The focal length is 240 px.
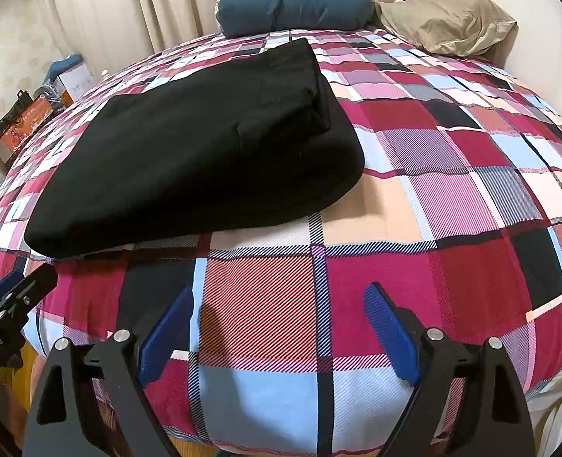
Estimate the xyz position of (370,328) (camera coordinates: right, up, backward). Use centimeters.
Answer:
(3.9, -4.4, -9.3)

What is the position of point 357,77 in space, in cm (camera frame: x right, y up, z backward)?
(10.1, 19.7, -25.6)

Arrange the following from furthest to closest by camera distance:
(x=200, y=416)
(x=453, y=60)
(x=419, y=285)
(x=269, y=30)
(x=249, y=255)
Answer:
(x=269, y=30), (x=453, y=60), (x=249, y=255), (x=419, y=285), (x=200, y=416)

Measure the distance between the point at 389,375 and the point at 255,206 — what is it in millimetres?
105

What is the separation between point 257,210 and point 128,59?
6.554 feet

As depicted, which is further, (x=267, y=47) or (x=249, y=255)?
(x=267, y=47)

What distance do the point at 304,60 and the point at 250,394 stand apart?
185 mm

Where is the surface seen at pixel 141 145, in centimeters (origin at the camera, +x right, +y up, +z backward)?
(-9.5, 5.6, -13.6)

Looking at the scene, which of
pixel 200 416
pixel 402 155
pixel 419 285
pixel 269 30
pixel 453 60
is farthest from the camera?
pixel 269 30

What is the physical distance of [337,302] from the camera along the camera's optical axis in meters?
0.10

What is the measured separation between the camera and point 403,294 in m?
0.10

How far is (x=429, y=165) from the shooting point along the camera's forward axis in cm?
14.4

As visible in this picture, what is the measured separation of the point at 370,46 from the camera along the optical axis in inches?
14.88

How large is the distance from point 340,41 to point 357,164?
1.673 ft

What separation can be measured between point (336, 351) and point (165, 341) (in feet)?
0.23

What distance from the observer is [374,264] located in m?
0.11

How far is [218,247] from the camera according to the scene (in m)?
0.13

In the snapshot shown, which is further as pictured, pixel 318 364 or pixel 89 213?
pixel 89 213

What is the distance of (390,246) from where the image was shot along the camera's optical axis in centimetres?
11.4

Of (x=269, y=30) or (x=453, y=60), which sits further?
(x=269, y=30)

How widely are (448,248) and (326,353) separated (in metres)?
0.09

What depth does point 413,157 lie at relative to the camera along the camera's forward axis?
0.494 ft

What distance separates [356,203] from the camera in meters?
0.13
